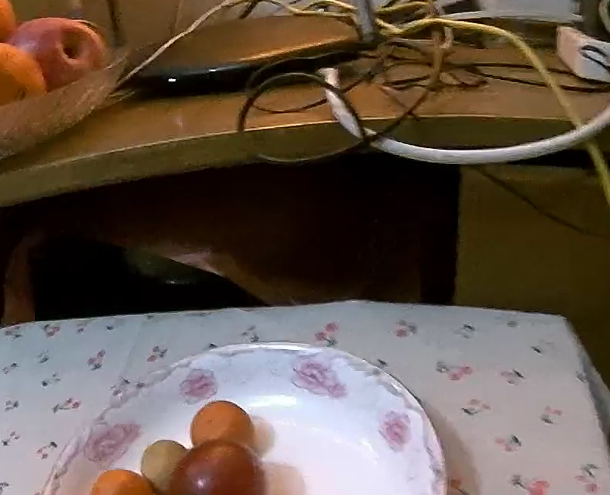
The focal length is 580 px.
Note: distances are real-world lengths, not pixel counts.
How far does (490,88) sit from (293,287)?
198 millimetres

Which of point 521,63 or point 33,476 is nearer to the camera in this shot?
point 33,476

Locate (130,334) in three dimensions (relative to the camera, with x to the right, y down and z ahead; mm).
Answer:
(-121, 57, 383)

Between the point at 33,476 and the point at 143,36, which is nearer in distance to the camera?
the point at 33,476

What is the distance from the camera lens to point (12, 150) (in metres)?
0.35

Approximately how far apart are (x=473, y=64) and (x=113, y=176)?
0.949 feet

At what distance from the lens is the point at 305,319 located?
355mm

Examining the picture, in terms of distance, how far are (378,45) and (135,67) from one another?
0.641 feet

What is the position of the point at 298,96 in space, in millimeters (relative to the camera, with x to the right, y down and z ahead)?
(-4, -100, 369)

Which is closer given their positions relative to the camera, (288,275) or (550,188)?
(550,188)

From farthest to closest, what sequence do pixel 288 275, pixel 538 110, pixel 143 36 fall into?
pixel 143 36, pixel 288 275, pixel 538 110

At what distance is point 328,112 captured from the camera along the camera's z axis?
328 mm

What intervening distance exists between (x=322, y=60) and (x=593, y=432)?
309 mm

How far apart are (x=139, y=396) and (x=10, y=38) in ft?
0.95

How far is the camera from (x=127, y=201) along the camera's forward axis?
46.0 cm

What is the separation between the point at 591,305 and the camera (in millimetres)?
330

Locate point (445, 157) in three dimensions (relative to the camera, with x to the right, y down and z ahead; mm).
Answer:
(72, -48, 290)

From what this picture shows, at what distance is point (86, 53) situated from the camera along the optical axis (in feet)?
1.31

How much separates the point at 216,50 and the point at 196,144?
0.17 metres

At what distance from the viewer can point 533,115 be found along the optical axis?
305mm

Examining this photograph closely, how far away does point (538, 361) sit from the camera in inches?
11.88

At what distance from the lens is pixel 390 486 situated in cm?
23.0

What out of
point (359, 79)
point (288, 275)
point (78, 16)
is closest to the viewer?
point (359, 79)
